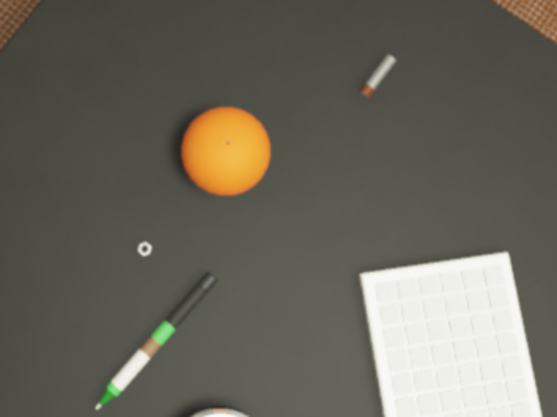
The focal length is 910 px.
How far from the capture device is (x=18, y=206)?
2.548 feet

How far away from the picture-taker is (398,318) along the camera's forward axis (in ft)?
2.576

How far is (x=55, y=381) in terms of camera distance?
0.764 meters

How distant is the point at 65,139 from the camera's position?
2.585 ft

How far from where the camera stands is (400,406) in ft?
2.549

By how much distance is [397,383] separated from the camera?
0.779 m

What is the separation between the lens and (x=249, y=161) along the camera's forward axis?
74.0 cm

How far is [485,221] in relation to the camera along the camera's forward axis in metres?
0.821

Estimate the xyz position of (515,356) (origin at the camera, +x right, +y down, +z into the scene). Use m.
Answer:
(0.197, 0.122, 0.793)

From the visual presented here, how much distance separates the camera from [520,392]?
78.9 centimetres
